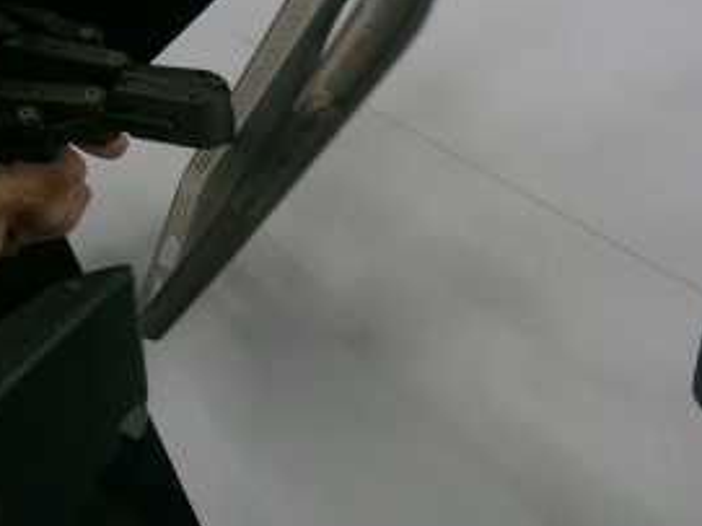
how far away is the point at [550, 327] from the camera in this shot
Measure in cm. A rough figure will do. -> 21 centimeters.
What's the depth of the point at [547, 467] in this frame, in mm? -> 188 millimeters.
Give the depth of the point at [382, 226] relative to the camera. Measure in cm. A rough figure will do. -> 27 centimeters.
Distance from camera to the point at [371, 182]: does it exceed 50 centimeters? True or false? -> False.
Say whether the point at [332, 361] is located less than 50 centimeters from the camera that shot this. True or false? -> True.
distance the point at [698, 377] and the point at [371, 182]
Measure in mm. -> 216 millimeters.
